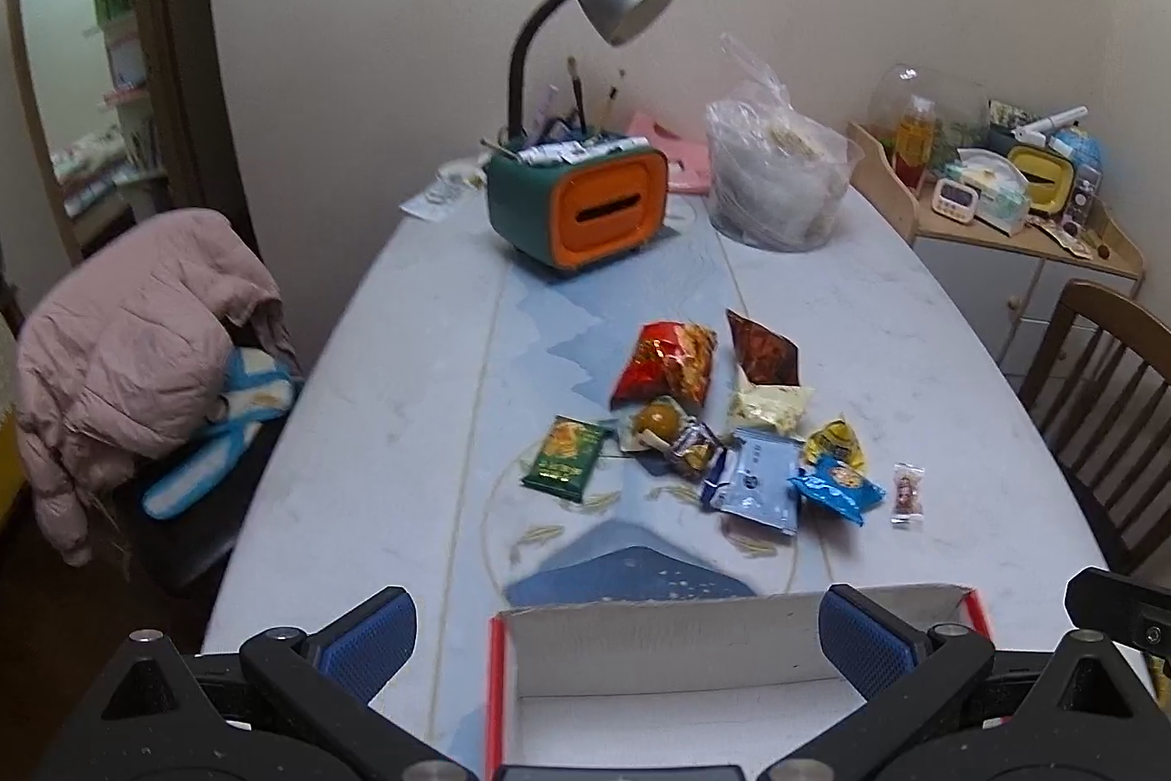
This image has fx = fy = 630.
**Is the horizontal gap from the blue bag at column 839, row 490 to the right edge bigger than half the image width?
[A] yes
[B] no**
B

**To make the pale blue pouch's bounding box enclose the green packet at column 565, row 459 as well, do you extend it on the left or right side?
[A] left
[B] right**
A

